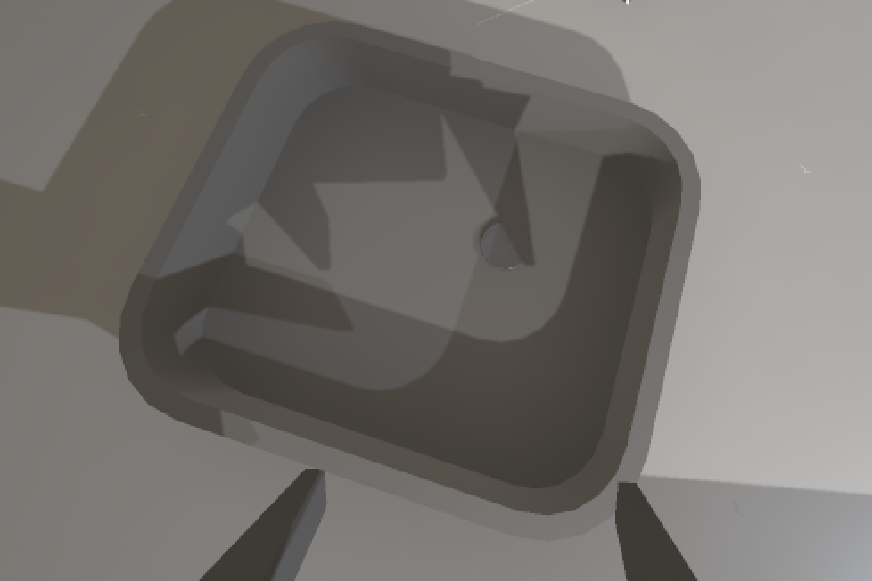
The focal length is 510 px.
Q: Calculate the end-effector-frame translation, excluding approach, that aligns the gripper with the tray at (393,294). Tell me briefly.
A: The move is 3.4 centimeters left and 2.0 centimeters up.
Q: For alignment with the point at (778,216), what lateral step should the arm take? Tell me briefly.
A: 11.2 centimeters right.
Q: Next target the point at (781,535): what gripper-frame move gets the fingertips there? Reply in plain English.
A: To get to the point at (781,535): 9.8 centimeters right, 5.0 centimeters down and 3.7 centimeters forward.
Q: if the hand moves 10 centimeters straight ahead, does it still fall short of the tray
A: No.
